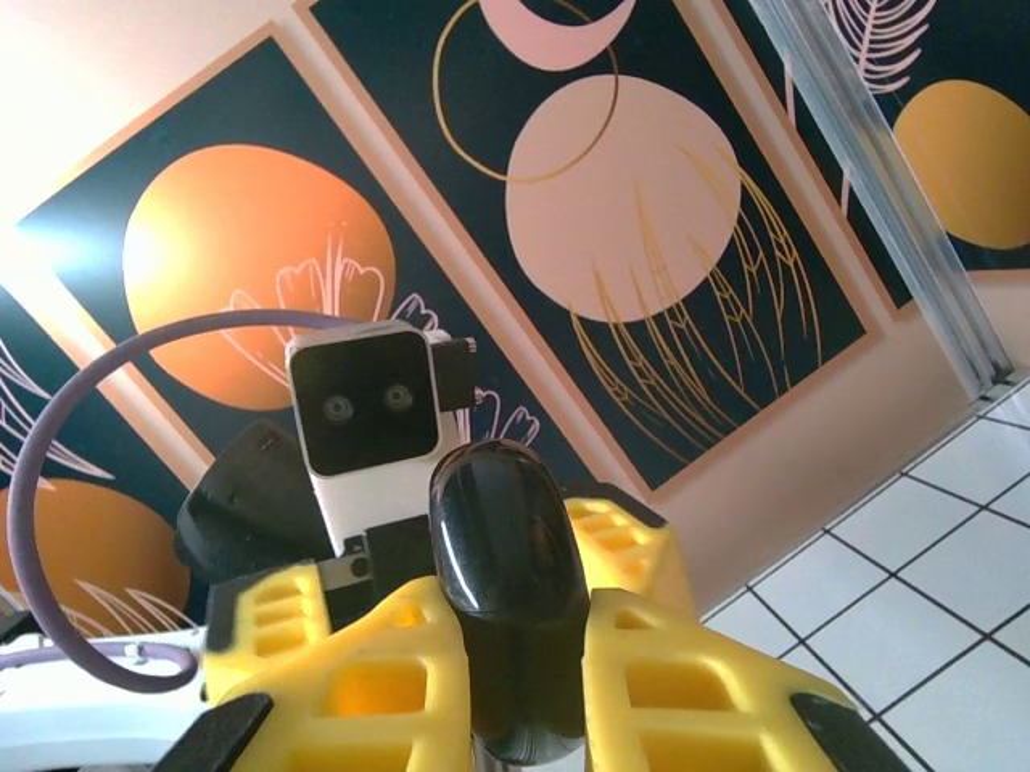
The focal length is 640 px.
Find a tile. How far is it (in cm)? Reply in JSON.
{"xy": [889, 642], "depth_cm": 50.8}
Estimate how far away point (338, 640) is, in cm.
7.4
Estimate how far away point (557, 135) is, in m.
0.65
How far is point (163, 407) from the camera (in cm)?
64.5
